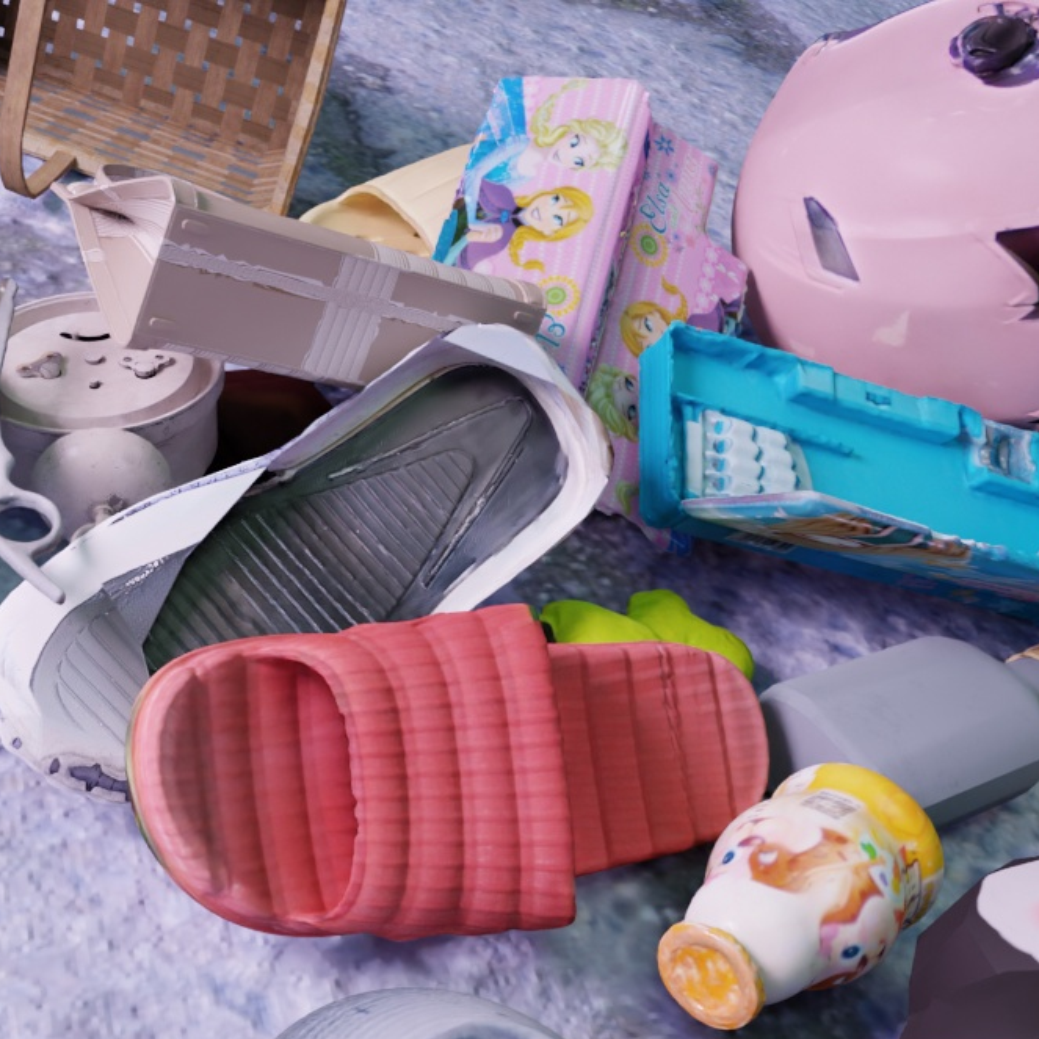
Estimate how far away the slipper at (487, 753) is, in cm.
46.2
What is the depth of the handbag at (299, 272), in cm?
61.5
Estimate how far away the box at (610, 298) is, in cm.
67.7
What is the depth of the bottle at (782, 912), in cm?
47.4
